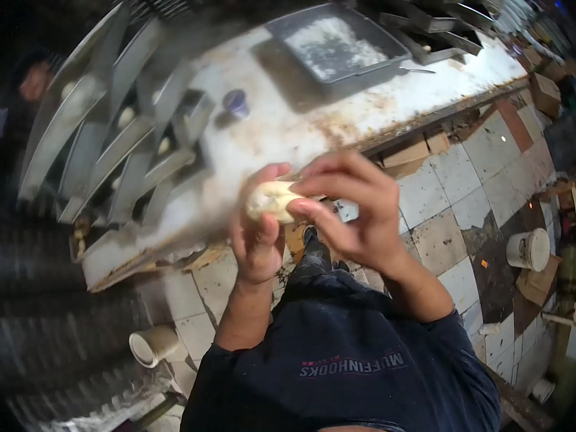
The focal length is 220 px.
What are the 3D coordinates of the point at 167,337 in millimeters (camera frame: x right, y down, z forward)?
(-995, 1009, 1422)

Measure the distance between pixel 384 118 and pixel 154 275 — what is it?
1.84 m

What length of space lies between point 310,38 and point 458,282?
169.1cm

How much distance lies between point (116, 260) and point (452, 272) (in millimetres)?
1956

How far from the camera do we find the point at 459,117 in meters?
0.98

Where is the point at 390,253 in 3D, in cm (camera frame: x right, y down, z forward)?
(9.9, 3.7, 19.7)

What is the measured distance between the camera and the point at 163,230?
626mm

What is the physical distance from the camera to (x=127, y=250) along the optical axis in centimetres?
65.3

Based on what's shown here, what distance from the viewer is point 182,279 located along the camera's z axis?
4.842 ft

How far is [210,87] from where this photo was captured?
0.64 m

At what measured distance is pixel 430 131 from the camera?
775mm

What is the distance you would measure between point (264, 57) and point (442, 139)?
2.780 feet

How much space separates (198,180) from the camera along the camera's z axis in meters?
0.60

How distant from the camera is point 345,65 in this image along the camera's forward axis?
1.859 ft

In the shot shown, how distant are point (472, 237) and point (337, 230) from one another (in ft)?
5.28

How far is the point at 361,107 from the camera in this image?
0.55m

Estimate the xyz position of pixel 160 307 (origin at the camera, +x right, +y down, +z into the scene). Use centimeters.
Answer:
(-104.2, 75.2, 147.8)

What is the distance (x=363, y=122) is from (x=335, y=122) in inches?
3.09
